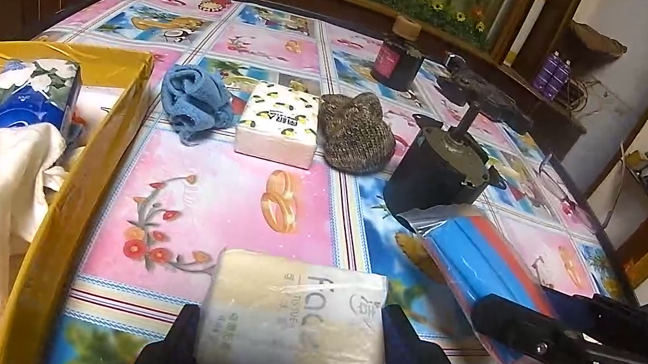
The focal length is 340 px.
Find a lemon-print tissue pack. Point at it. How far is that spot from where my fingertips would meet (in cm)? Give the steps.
Where the fingertips would meet: at (291, 310), depth ~ 13.1 cm
Lemon-print tissue pack: at (280, 126), depth ~ 21.8 cm
Ahead = object depth - fingertip depth = 21.8 - 13.1 = 8.7 cm
Right of the fingertips ~ -0.7 cm
Down from the fingertips ~ -9.8 cm
Distance = sqrt(ahead**2 + right**2 + down**2) = sqrt(8.7**2 + (-0.7)**2 + (-9.8)**2) = 13.1 cm
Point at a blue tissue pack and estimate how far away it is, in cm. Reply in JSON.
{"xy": [29, 97], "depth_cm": 13.1}
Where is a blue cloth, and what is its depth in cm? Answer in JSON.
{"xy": [194, 101], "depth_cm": 20.5}
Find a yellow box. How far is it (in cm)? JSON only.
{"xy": [73, 192], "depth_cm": 12.7}
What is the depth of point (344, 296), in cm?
11.8
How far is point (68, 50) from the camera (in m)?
0.20
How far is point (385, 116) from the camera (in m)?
0.33
